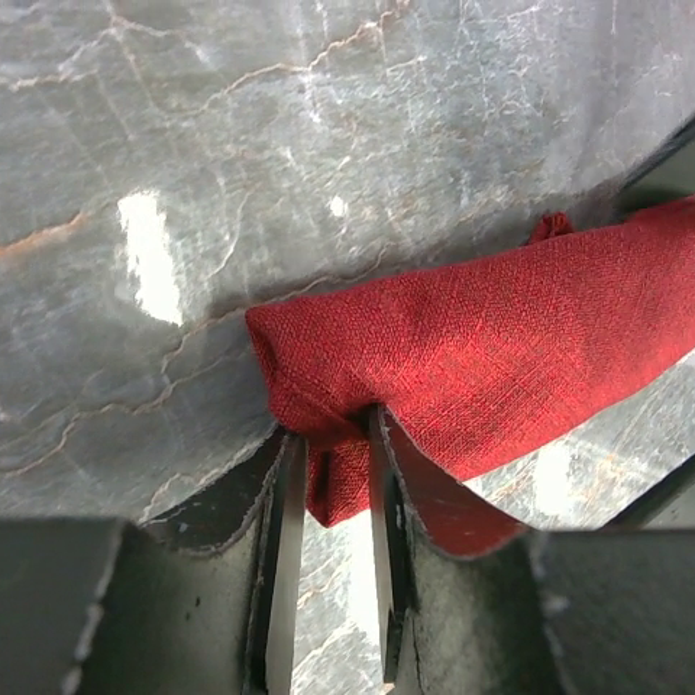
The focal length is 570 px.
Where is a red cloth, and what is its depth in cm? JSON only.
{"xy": [494, 354], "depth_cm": 15.2}
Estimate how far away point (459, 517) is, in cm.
7.8
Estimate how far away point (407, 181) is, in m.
0.158
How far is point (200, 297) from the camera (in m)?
0.130
